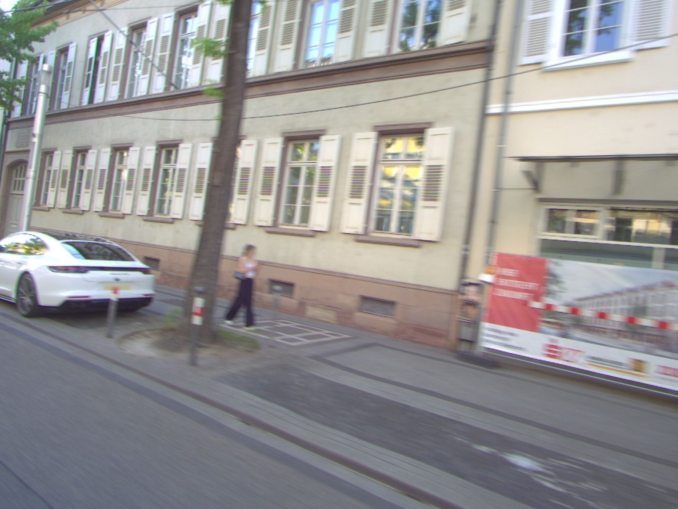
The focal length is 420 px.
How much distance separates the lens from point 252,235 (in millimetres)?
11863

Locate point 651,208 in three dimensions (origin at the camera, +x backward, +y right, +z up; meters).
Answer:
(-7.00, 5.34, 0.76)

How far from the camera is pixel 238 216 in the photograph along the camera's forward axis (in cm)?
1216

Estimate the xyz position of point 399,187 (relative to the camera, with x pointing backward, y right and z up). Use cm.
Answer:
(-973, 142, 150)

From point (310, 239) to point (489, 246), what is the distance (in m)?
4.51

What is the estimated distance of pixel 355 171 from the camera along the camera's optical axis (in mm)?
10079

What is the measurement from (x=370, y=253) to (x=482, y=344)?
10.8 feet

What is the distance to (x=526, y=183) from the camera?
7.98m

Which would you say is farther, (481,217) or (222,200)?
(481,217)

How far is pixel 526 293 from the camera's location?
24.3 ft

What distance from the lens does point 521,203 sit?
7.98m

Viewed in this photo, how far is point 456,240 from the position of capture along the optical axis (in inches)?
342

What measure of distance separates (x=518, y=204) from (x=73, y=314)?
856 cm

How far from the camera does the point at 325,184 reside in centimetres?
1054

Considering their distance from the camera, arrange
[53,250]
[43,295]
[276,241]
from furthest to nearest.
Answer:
[276,241] → [53,250] → [43,295]

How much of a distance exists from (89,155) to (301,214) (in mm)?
10934

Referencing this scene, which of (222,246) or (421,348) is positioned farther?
(421,348)

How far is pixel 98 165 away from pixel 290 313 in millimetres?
11132

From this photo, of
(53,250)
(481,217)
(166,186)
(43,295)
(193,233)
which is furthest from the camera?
(166,186)

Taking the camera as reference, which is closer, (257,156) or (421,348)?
(421,348)

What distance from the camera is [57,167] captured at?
18455mm

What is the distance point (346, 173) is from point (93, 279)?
19.1 feet

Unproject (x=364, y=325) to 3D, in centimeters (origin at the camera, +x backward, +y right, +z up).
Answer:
(-955, 59, -158)
